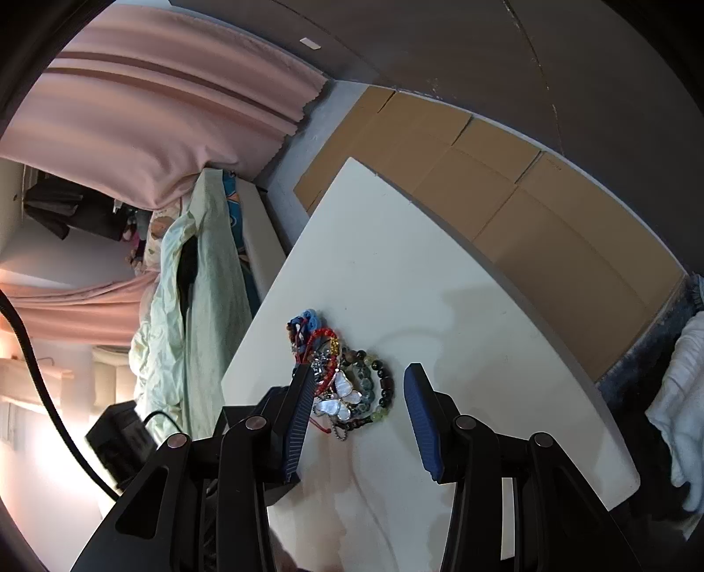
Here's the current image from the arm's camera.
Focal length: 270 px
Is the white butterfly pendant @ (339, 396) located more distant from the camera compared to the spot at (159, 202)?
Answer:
no
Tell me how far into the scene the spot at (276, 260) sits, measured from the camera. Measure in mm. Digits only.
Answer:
943
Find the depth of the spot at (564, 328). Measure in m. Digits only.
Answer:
0.417
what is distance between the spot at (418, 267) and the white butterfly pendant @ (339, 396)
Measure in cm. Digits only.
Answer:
11.8
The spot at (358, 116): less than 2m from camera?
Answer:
yes
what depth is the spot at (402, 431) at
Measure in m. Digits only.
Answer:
0.176
